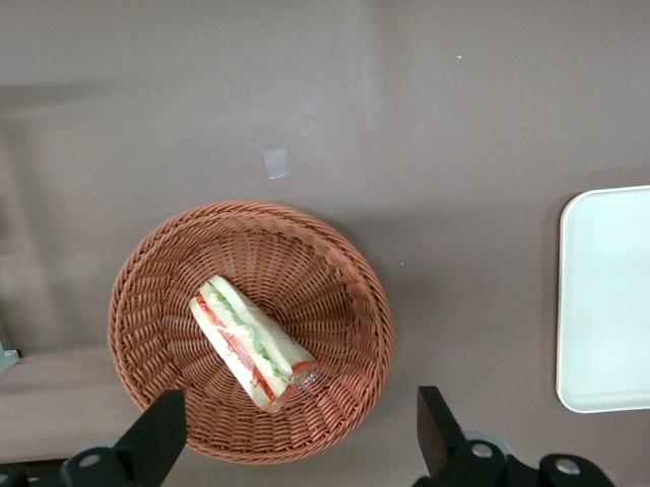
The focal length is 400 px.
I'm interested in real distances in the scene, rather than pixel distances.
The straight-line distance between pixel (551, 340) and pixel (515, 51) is 325 millimetres.
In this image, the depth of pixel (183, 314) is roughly 448 millimetres.
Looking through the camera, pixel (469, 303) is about 456 millimetres away.
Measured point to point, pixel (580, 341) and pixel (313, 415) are 324 millimetres apart.
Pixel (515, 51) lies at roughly 402 millimetres from the camera.
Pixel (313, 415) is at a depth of 457 millimetres.
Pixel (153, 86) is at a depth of 416 millimetres.
